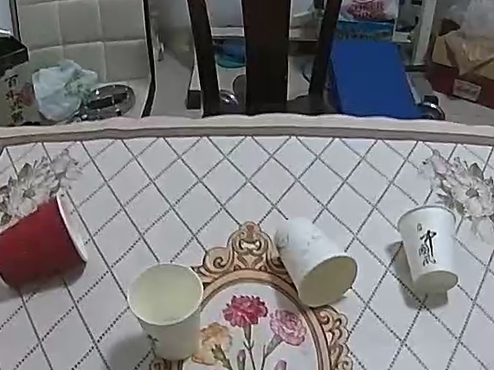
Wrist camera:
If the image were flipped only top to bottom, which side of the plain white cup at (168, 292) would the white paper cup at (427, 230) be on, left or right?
right

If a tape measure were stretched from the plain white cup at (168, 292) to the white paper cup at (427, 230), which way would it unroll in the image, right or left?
right

